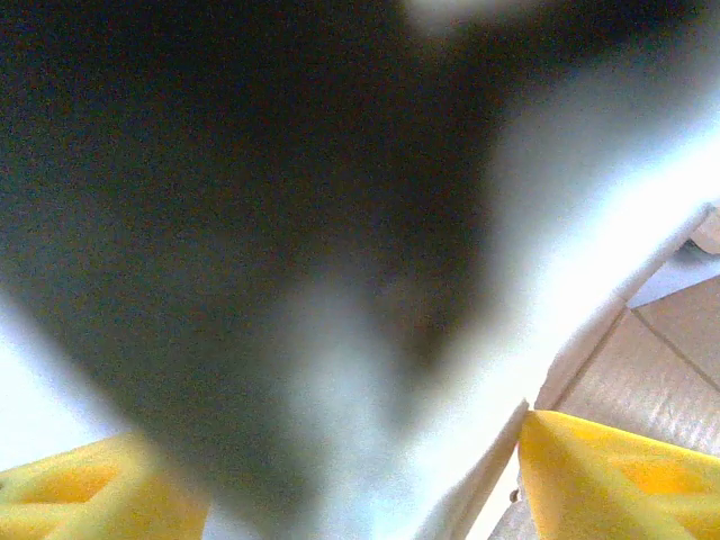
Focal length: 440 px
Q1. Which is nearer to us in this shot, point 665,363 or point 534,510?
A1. point 534,510

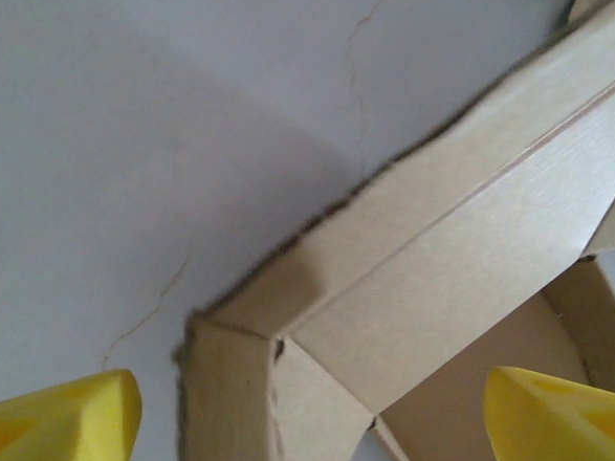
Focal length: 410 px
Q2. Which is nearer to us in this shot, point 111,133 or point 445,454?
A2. point 111,133

